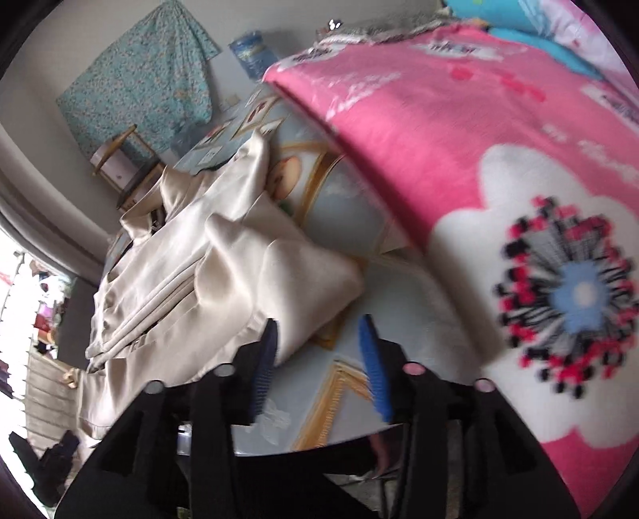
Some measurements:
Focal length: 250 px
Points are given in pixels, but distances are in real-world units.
Q: distance between point 356,434 and point 195,123? Answer in a sentence.
A: Taking depth into account, point 356,434 and point 195,123 are 209.9 cm apart.
Q: How far back from the lens is point 188,147? Answer in a sentence.
A: The range from the camera to point 188,147 is 151.9 cm.
Q: Calculate the distance from point 439,336 to point 388,113. Answer in a sentence.
A: The estimated distance from point 388,113 to point 439,336 is 23.7 cm.
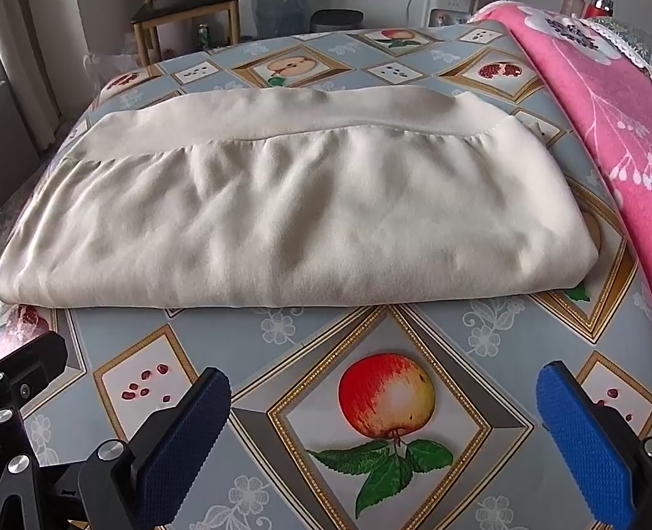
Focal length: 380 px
Q: distance between point 509,117 and point 262,148? Answer in a sentence.
A: Taking depth into account, point 509,117 and point 262,148 are 23.5 cm apart.
Q: How far back from the lens is point 262,148? Answer in a sentence.
A: The range from the camera to point 262,148 is 31.5 cm.
Q: Calculate the distance from point 122,258 to point 439,5. Answer in a sentence.
A: The estimated distance from point 439,5 to point 122,258 is 180.1 cm.
